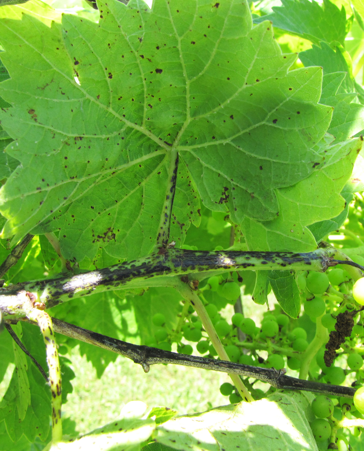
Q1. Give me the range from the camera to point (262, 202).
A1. 27.1 centimeters

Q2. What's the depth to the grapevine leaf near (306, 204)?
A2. 26.6 centimeters

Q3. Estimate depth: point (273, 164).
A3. 26.7 centimeters

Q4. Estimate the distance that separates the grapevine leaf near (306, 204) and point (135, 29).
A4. 10.4 centimeters

